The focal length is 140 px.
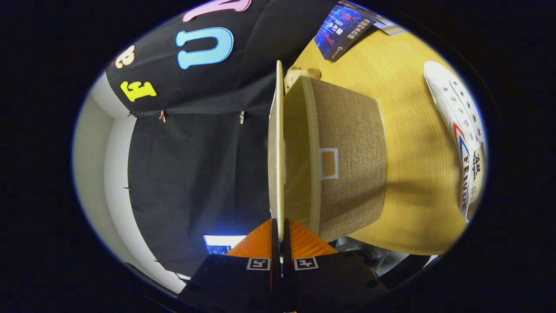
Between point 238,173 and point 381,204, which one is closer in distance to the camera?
point 381,204

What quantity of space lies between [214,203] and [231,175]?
10.61 inches

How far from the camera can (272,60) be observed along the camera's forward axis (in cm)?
57.7

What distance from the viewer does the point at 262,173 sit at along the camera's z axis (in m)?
1.05

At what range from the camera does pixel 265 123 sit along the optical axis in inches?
43.27

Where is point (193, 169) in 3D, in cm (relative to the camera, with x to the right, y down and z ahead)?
(-65.5, 6.0, 91.4)

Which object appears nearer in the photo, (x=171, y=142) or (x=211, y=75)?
(x=211, y=75)

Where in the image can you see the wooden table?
(404, 144)

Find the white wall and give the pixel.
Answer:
(100, 144)

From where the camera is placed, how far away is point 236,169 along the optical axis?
100.3 cm

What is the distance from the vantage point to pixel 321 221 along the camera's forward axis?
0.544 feet

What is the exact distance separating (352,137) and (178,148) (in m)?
1.16

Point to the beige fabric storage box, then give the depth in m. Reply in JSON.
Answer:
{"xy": [347, 161], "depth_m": 0.180}

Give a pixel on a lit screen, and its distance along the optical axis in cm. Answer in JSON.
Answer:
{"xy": [221, 243], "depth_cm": 73.0}

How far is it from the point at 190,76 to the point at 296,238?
3.322 ft

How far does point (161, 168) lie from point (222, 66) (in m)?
0.96

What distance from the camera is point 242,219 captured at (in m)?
0.96

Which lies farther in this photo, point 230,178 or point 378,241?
point 230,178

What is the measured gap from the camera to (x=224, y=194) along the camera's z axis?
0.95 m

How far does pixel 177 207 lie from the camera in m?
0.83

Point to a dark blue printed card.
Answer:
(342,31)

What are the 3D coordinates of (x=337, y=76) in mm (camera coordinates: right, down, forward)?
(164, -289, 322)

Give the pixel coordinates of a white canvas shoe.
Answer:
[461,130]
